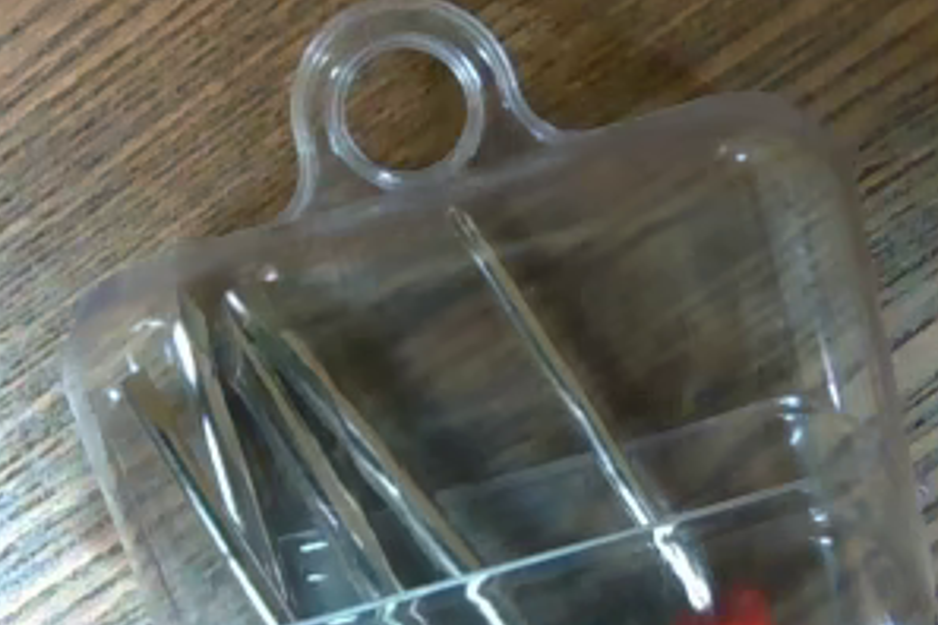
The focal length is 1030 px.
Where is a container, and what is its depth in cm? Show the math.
Location: (491, 427)
Endpoints: (115, 518), (886, 362)
Span in the image = sqrt((886 - 115)**2 + (518 - 362)**2) = 787 px
Actual span ~ 8.5 cm
Distance = focal length * actual span / span in the image = 1030 * 8.5 / 787 = 11.1 cm
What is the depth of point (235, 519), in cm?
11.0
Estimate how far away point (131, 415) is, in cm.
10.9
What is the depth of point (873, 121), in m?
0.105
